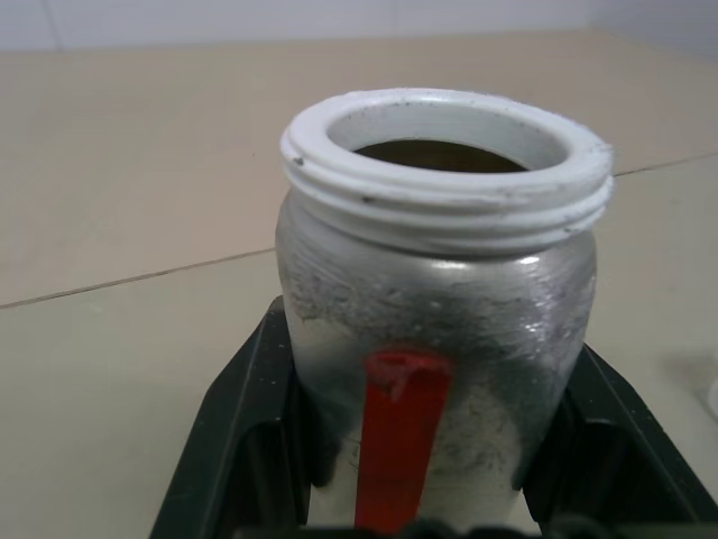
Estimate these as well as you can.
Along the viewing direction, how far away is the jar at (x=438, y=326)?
5.2 cm
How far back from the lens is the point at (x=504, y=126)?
6.5 cm
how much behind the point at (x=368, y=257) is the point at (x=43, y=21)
42.6 cm
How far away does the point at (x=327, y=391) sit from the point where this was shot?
6.0 cm
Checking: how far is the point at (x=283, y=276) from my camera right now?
6.1 cm
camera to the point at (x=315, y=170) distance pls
5.2 cm
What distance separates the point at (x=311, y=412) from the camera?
6.5 cm
